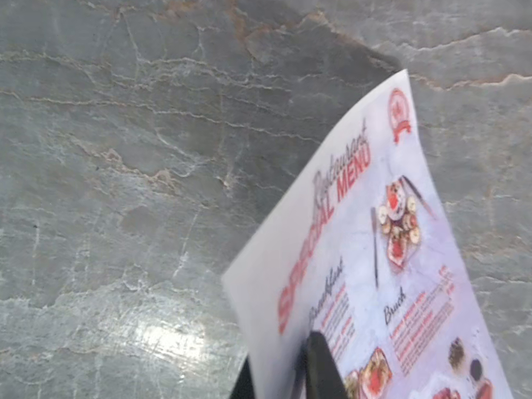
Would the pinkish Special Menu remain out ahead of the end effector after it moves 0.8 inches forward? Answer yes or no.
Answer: Yes
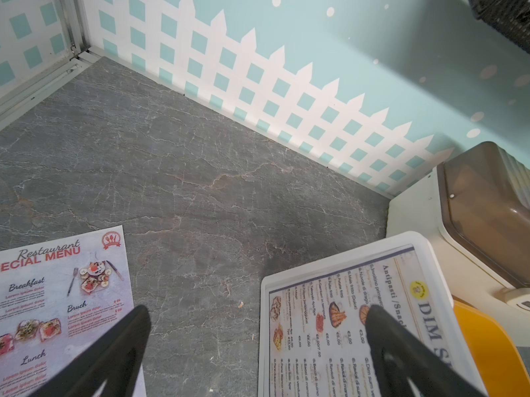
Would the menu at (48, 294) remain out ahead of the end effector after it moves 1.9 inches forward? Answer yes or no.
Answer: Yes
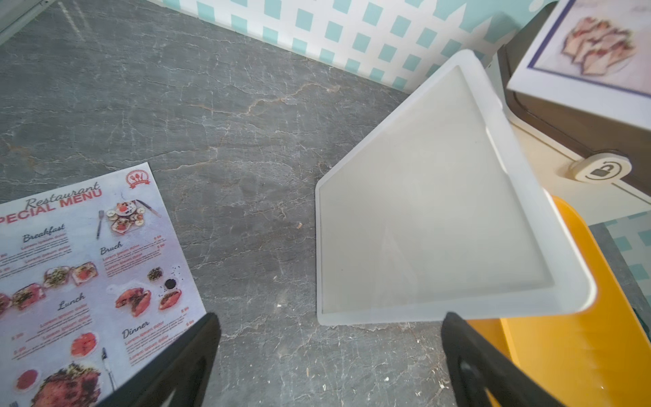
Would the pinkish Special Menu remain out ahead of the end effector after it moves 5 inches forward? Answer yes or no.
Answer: No
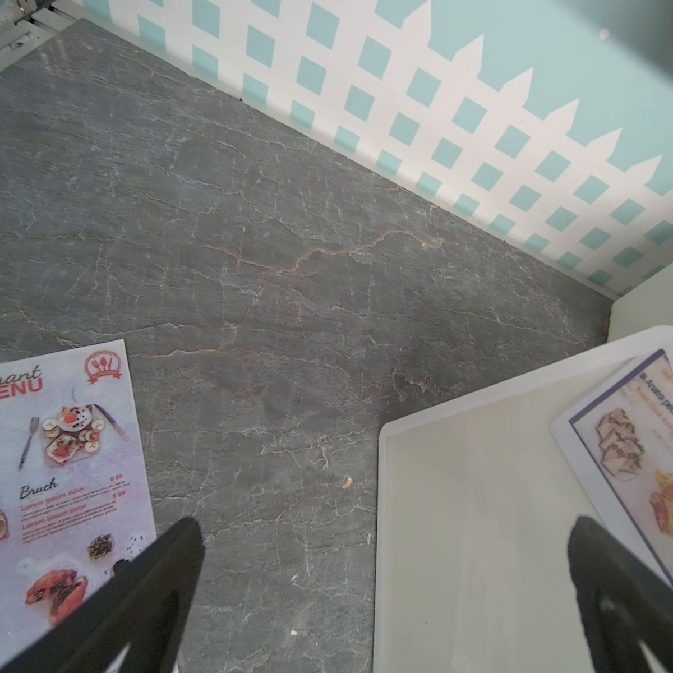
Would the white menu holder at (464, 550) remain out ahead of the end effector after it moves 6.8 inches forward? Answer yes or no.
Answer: No
